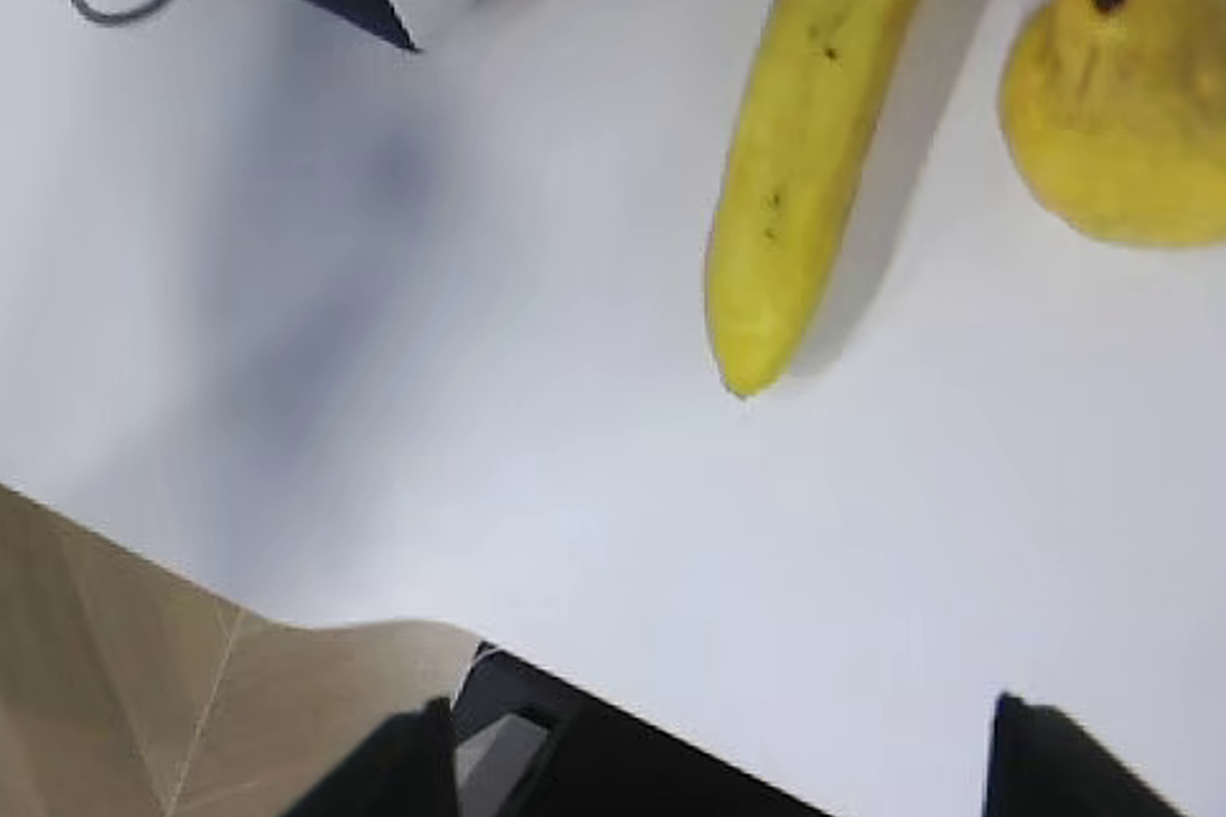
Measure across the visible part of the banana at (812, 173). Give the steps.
True size ≈ 3.2 cm
Endpoints: (731, 146), (858, 189)
Size in the image = √((858 - 731)² + (189 - 146)²) = 134 px
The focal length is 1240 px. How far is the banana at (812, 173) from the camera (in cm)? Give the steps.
Distance = focal length · true size / size in the image = 1240 · 3.2 / 134 = 29.6 cm
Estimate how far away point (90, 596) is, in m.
1.354
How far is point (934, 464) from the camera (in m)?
0.321
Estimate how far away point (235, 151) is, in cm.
35.9
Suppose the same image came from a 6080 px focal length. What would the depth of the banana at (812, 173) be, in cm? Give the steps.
Distance = focal length · true size / size in the image = 6080 · 3.2 / 134 = 145.2 cm
